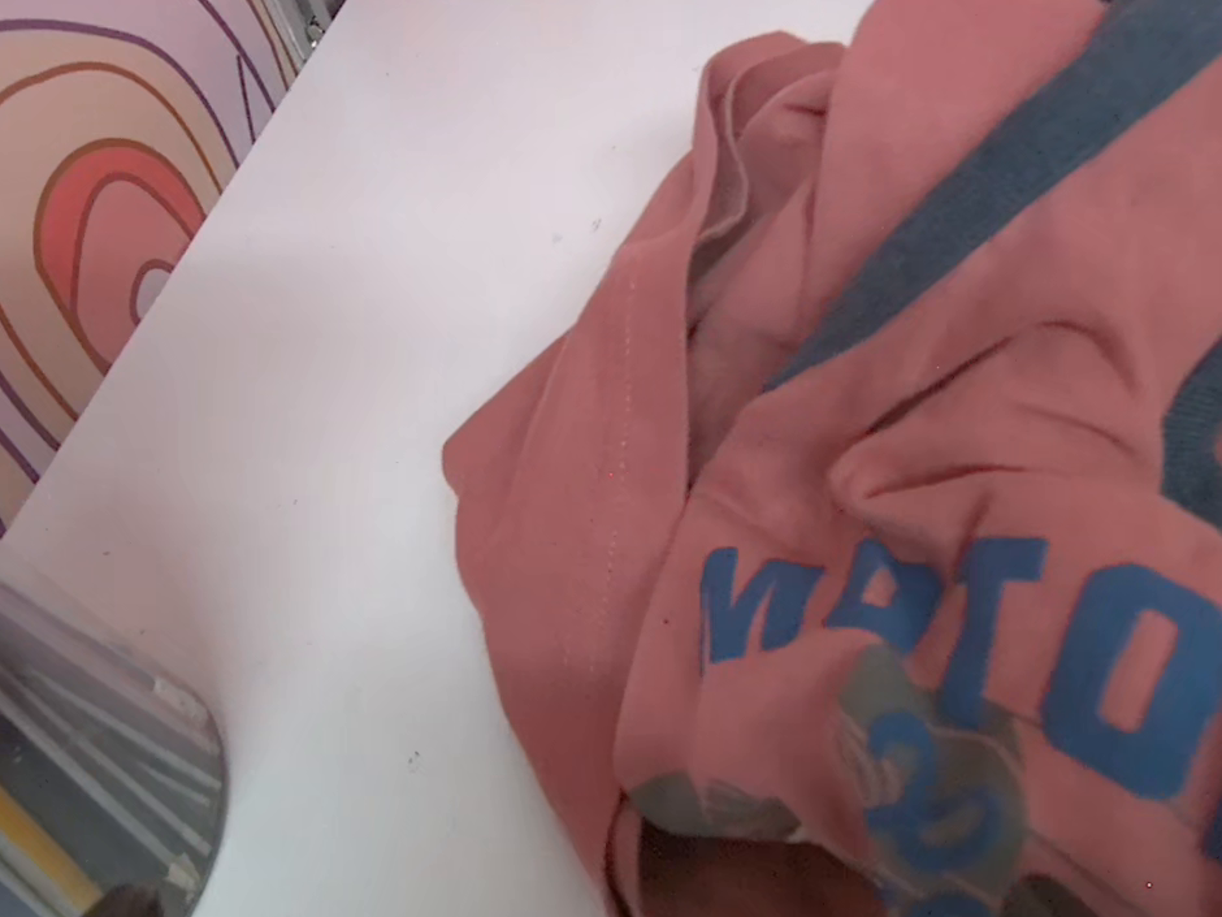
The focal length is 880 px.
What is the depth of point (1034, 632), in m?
0.118
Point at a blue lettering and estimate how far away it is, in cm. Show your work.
Pixel: (1148, 753)
Edges: (1093, 769), (1180, 586)
Size in pixels = √((1180 - 1093)² + (769 - 586)²) = 203 px
Actual size ≈ 2.5 cm
Depth = focal length × actual size / size in pixels = 880 × 2.5 / 203 = 10.8 cm
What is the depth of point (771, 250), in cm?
19.1
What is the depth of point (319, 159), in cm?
37.2
